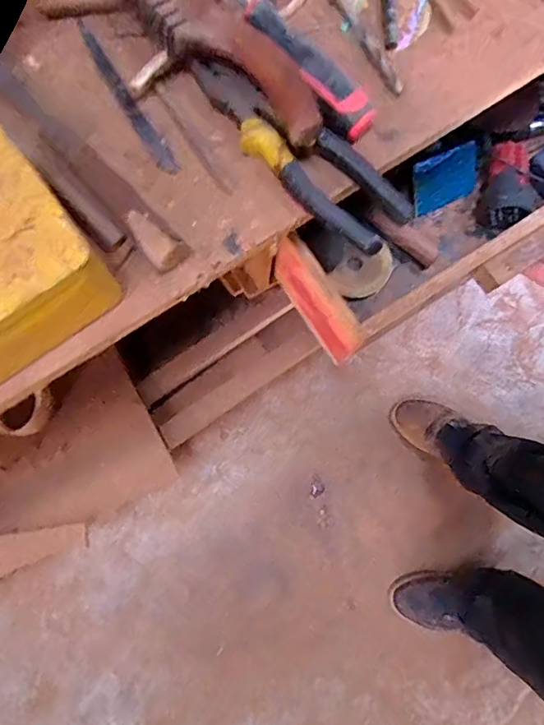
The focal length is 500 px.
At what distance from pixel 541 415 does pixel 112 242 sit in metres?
0.978

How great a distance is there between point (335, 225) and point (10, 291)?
0.207 m

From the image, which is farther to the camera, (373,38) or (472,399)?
(472,399)

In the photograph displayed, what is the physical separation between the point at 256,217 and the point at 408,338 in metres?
0.744

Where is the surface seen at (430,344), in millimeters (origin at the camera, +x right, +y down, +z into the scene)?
(328, -37, 1035)

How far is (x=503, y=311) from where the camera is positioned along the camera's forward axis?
1.051m

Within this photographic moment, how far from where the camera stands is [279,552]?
0.968m

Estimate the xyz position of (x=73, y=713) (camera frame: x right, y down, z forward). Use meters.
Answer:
(-0.368, 0.650, 0.926)

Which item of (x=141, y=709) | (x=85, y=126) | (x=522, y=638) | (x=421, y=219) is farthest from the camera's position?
(x=141, y=709)

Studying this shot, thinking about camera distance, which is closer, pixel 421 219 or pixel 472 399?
pixel 421 219

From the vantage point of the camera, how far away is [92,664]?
934 mm

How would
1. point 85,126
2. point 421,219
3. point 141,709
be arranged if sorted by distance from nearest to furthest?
point 85,126
point 421,219
point 141,709

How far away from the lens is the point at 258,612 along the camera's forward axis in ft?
3.099

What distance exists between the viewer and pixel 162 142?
1.172ft

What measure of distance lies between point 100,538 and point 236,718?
0.419 m

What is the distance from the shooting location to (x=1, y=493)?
0.787 m

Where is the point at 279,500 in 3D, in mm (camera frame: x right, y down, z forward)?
(15, 273, 990)

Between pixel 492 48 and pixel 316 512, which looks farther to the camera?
pixel 316 512

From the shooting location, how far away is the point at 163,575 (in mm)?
928

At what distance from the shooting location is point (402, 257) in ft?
1.767

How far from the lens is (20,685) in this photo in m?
0.931

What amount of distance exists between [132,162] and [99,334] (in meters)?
0.126

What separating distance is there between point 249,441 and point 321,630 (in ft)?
1.249
